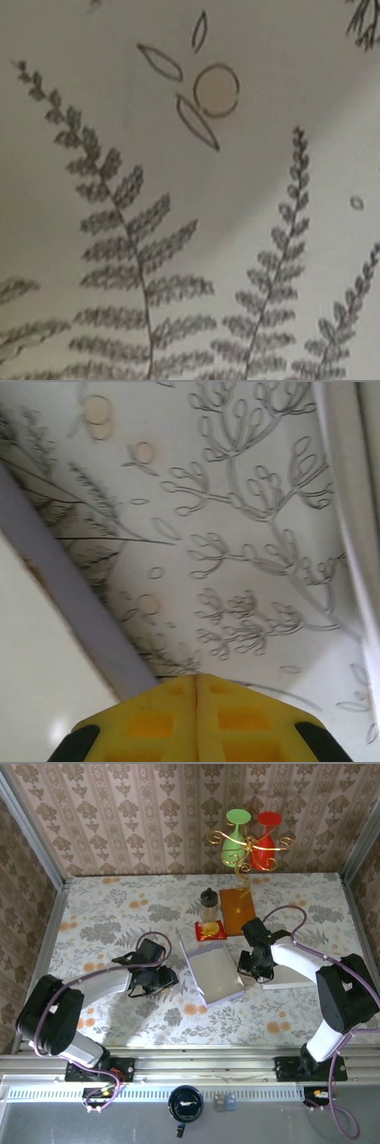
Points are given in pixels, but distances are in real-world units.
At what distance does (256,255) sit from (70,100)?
39mm

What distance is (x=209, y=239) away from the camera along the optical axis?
10.9cm

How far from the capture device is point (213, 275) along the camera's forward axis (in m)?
0.11

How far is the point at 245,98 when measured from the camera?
10.6 centimetres

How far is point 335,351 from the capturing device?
128 millimetres

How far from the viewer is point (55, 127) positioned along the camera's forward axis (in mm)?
93

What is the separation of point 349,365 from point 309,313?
0.02 meters

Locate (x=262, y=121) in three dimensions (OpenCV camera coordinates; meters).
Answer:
(0.010, -0.010, 0.108)

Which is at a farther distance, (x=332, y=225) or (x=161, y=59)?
(x=332, y=225)

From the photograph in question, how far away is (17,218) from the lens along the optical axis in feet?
0.31

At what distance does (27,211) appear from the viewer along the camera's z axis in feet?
0.31

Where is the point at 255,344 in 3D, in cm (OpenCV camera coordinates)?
(1.1, 2.5, 11.9)

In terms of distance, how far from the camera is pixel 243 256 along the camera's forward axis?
113mm

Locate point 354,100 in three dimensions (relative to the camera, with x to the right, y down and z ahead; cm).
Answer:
(2.5, -1.4, 11.5)

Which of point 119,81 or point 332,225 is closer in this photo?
point 119,81

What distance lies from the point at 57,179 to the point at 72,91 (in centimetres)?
1.2

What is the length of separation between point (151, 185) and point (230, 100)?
16 mm

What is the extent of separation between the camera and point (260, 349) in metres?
0.12

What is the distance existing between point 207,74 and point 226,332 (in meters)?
0.04
